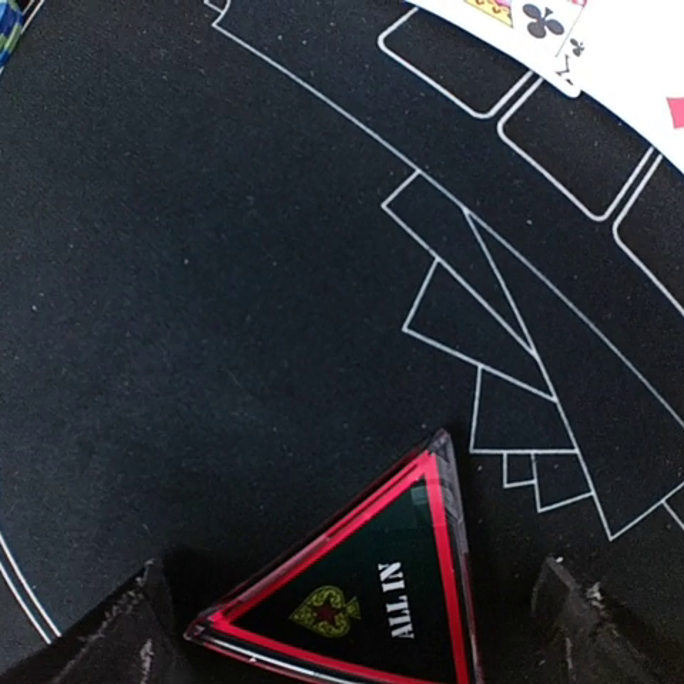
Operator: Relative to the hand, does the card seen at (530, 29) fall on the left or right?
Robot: right
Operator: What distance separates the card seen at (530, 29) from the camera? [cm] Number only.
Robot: 10.0
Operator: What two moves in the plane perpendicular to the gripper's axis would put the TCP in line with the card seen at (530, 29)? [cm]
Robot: 4.4 right, 11.9 up
